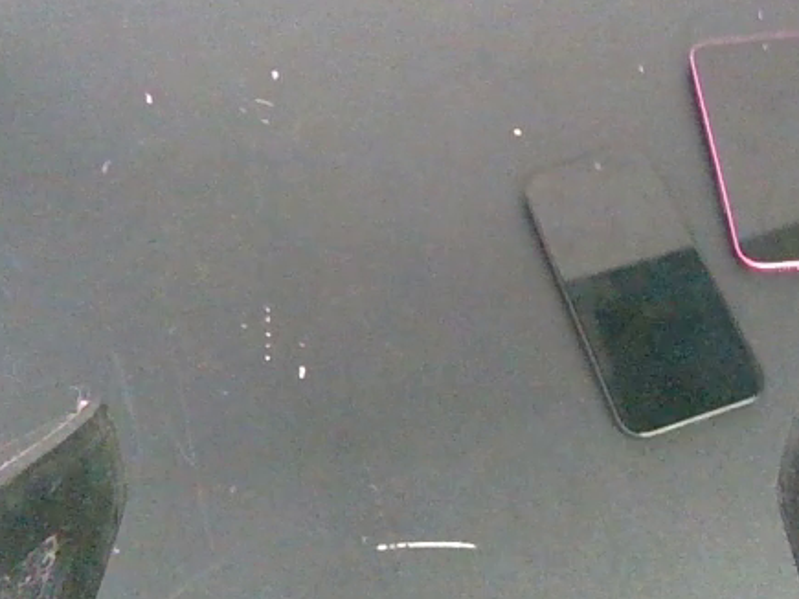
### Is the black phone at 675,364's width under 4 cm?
No

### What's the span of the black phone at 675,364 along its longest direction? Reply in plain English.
Estimated 14.7 cm.

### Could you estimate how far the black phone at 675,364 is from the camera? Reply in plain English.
The depth is 33.2 cm.

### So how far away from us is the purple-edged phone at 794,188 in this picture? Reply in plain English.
About 36.7 cm from the camera.

